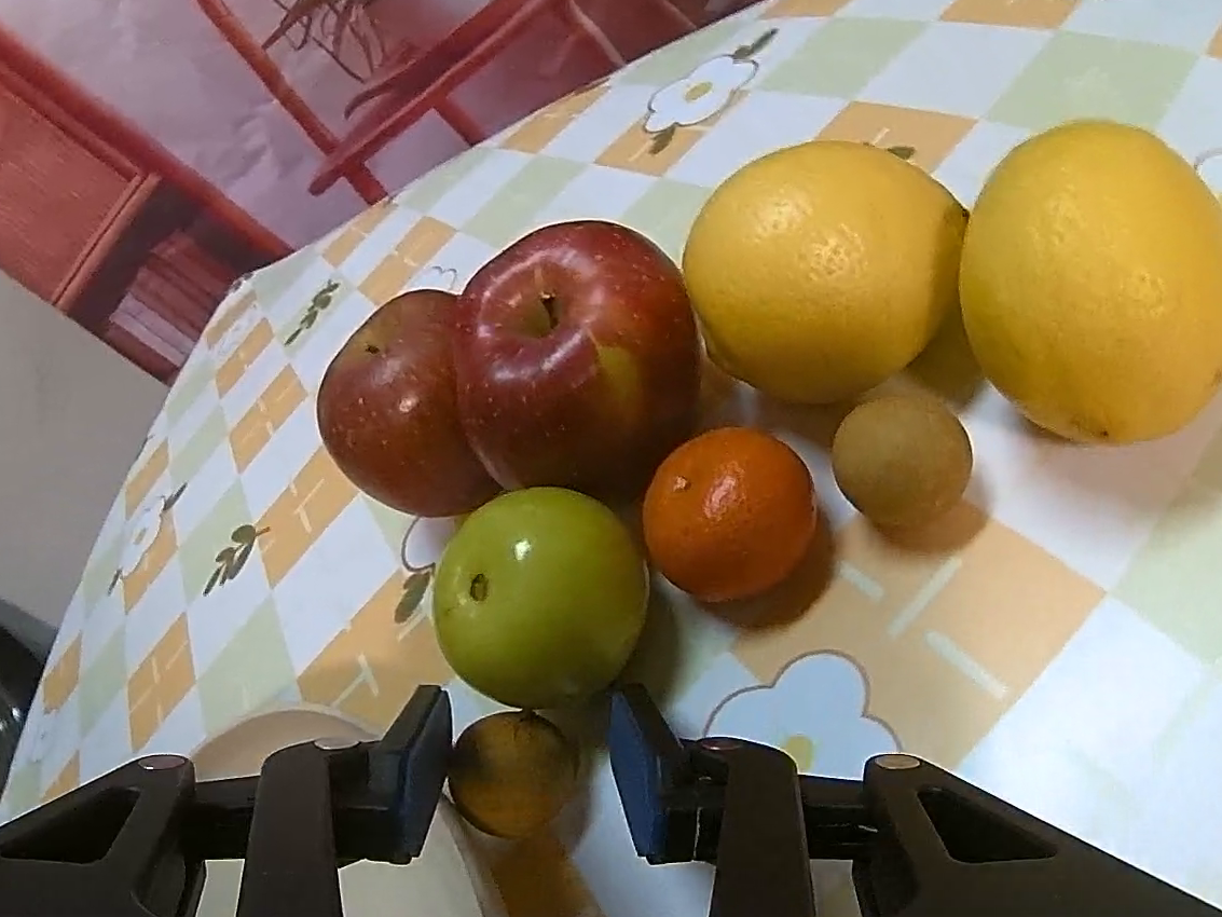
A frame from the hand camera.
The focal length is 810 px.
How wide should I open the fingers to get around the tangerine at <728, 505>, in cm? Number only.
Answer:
3.4
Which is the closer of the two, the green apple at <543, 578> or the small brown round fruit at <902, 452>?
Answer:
small brown round fruit
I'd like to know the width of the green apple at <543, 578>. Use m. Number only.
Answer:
0.044
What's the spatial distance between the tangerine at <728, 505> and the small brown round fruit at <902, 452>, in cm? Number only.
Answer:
3.4
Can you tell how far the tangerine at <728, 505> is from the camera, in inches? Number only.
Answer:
5.8
